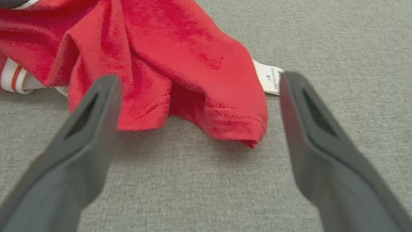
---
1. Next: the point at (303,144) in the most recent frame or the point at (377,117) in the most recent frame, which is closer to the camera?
The point at (303,144) in the most recent frame
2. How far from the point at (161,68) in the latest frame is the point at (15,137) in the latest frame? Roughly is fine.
About 103 millimeters
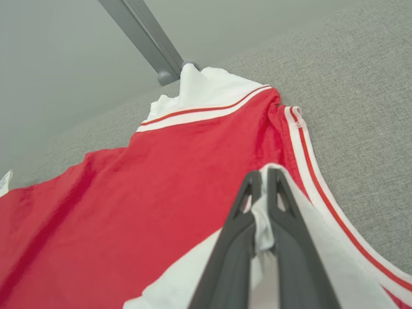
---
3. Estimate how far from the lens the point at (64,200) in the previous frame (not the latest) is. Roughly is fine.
About 76 millimeters
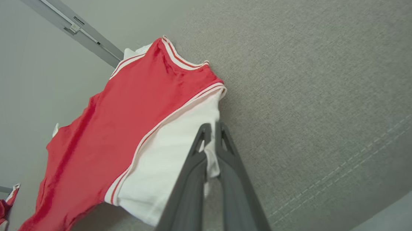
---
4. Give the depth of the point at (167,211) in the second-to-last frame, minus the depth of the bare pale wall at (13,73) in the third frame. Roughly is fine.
-417 millimeters
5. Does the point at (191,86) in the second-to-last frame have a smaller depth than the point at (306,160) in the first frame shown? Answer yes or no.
No
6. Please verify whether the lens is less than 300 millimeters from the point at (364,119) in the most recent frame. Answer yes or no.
Yes
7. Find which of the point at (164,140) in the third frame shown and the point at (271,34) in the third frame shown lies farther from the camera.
The point at (271,34) in the third frame shown
